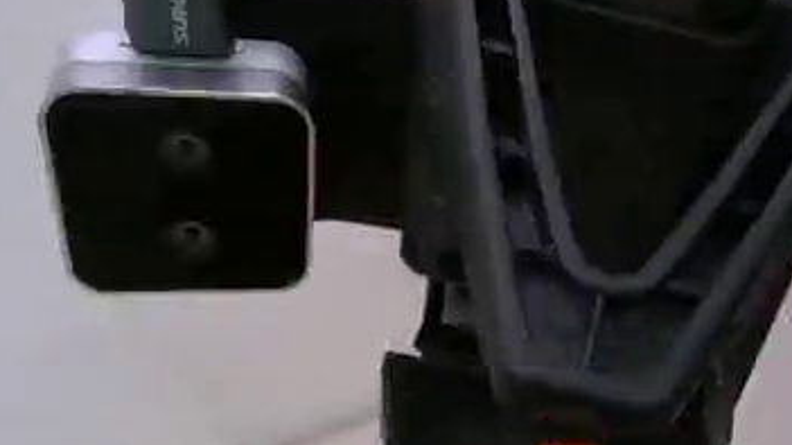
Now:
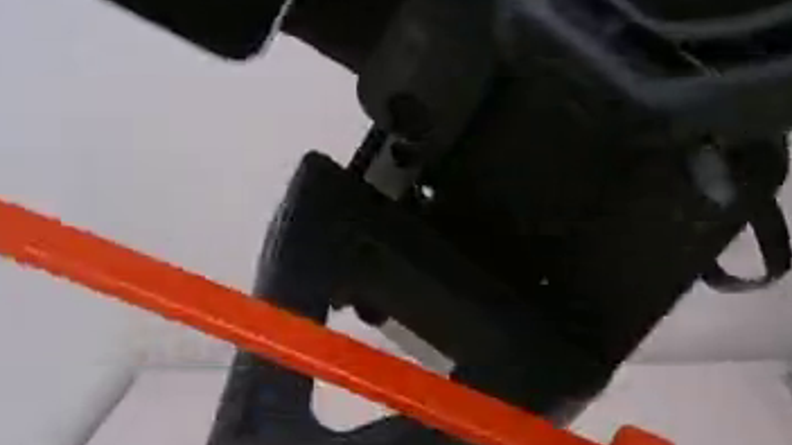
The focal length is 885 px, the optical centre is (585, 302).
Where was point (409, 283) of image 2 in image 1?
moved
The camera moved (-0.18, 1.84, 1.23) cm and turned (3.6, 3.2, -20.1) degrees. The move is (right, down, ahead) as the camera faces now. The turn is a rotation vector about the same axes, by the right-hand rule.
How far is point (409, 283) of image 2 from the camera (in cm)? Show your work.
Match in image 1: it moved, so can't triangulate
Depth ≈ 14.8 cm
